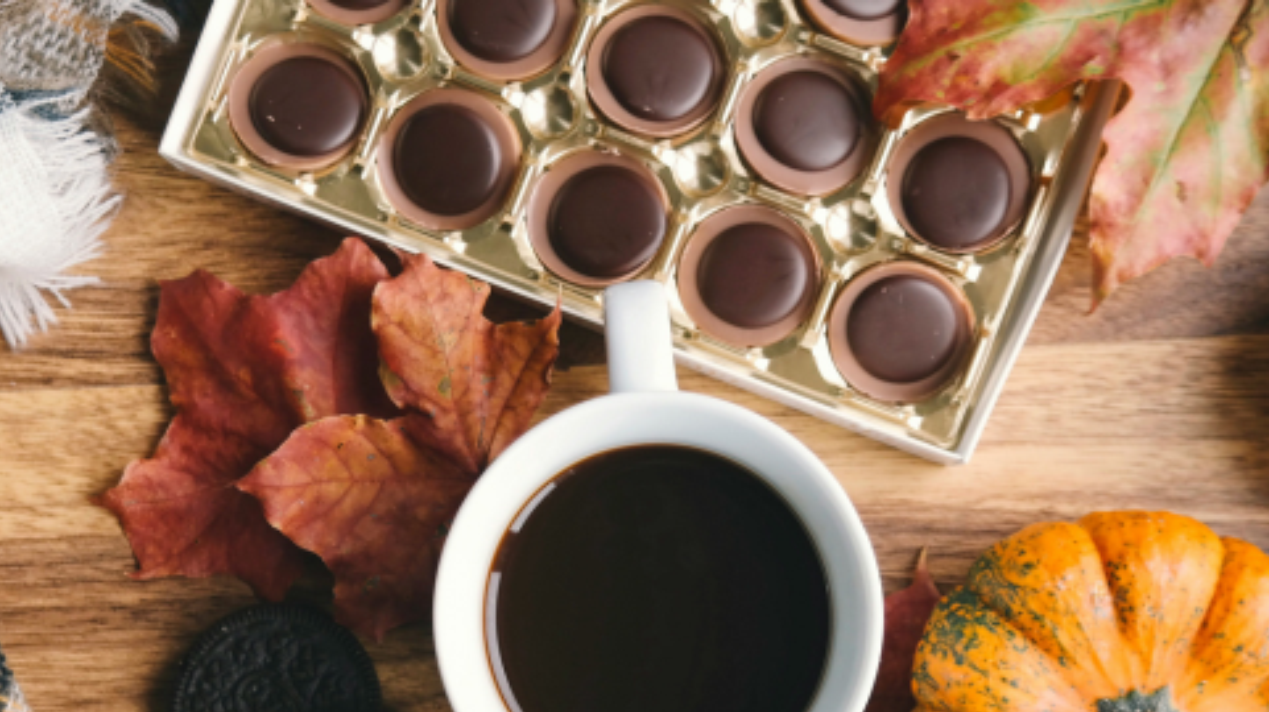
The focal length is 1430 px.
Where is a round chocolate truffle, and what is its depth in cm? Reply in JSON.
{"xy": [808, 119], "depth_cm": 30.9}
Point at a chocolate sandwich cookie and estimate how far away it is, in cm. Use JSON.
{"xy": [267, 702], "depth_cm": 31.3}
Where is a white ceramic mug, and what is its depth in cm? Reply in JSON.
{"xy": [647, 425], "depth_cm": 27.0}
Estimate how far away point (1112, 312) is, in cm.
32.3
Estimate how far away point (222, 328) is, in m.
0.317
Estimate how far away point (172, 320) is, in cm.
31.9
